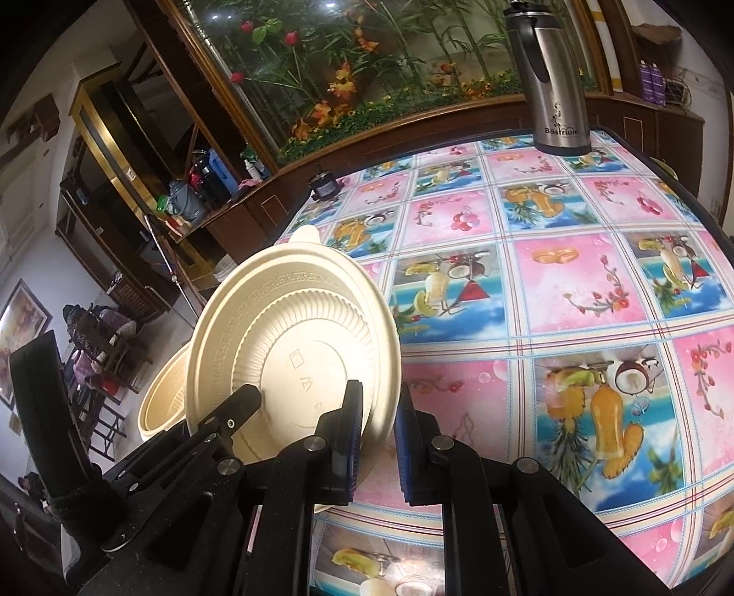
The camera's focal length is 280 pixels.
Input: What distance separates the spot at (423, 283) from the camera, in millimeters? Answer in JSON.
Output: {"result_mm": 306}
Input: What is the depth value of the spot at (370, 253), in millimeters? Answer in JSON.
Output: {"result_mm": 384}
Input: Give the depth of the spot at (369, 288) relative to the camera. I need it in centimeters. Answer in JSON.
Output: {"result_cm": 11.9}
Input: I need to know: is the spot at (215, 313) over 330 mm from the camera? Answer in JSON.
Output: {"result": false}
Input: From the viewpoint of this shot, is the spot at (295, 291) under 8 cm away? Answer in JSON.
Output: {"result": false}
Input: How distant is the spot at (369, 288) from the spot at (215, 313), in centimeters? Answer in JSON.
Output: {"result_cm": 11.4}
